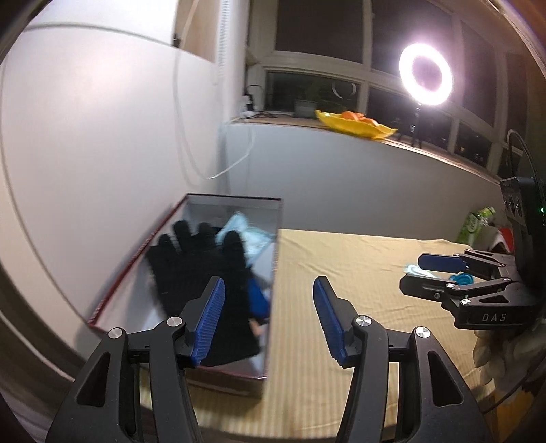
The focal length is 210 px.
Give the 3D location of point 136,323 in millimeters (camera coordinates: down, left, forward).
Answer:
(131, 179, 222)

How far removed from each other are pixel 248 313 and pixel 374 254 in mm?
324

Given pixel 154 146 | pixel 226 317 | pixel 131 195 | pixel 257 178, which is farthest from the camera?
pixel 257 178

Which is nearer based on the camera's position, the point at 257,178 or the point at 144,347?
the point at 144,347

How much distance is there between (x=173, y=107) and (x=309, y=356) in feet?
1.480

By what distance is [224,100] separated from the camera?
0.563m

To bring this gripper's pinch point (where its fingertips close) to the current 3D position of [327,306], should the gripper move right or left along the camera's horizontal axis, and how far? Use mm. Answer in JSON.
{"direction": "right", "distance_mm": 28}

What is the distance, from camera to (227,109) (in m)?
0.603

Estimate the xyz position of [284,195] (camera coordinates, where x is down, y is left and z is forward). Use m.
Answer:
(-0.107, -0.053, 0.714)

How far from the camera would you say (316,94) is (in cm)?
104.4

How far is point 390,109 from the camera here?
3.611 feet

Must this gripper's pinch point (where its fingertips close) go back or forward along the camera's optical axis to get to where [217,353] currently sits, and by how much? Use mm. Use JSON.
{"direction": "forward", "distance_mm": 31}

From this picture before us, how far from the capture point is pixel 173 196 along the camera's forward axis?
0.376m

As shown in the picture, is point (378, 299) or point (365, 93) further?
point (365, 93)

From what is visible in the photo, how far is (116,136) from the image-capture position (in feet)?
0.628

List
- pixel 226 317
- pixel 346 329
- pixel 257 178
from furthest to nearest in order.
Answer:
pixel 257 178, pixel 226 317, pixel 346 329

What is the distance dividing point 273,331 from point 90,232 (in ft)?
0.860

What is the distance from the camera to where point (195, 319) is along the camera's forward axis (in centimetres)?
7.9

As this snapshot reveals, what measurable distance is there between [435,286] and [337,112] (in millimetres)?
1258

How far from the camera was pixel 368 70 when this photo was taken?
0.970m

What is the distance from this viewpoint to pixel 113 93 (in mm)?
161

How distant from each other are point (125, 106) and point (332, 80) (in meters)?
1.310

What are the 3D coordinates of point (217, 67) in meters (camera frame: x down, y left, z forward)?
(-0.453, 0.146, 0.460)

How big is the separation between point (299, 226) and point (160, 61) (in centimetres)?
67.3

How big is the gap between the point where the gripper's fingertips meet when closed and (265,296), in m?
0.079

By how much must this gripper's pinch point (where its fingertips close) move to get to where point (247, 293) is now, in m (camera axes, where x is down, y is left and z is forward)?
(0.033, 0.021, 0.075)

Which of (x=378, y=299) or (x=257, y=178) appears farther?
(x=257, y=178)
